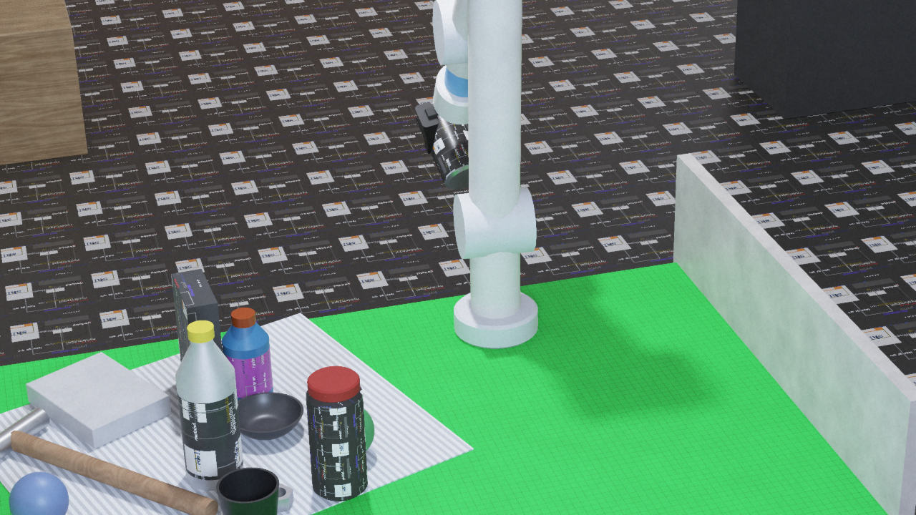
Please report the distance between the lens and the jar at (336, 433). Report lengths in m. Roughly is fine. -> 2.1 m
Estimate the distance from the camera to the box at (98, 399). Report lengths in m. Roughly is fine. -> 2.3 m
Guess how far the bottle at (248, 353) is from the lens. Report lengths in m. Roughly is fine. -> 2.3 m
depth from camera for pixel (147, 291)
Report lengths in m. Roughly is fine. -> 4.1 m
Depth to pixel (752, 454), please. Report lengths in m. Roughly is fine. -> 2.2 m
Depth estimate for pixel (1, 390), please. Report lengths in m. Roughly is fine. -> 2.4 m
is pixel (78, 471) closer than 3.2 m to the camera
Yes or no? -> yes
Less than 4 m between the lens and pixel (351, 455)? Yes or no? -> yes
